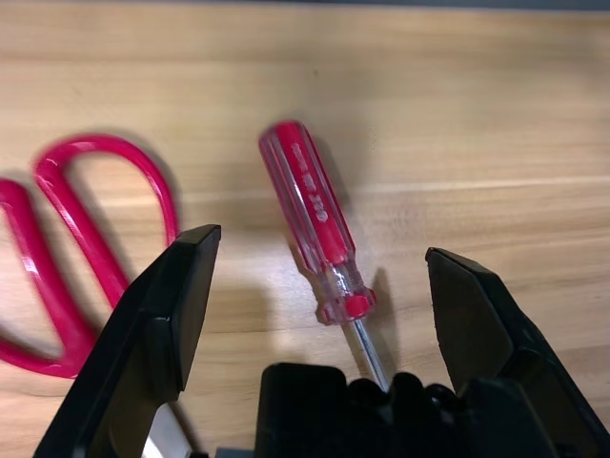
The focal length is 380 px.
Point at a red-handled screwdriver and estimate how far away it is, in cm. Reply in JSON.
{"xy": [311, 195], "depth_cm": 14.9}
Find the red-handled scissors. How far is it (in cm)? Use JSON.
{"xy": [81, 223], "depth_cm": 15.3}
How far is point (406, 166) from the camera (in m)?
0.171
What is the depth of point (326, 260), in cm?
14.9
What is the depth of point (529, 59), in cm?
18.5
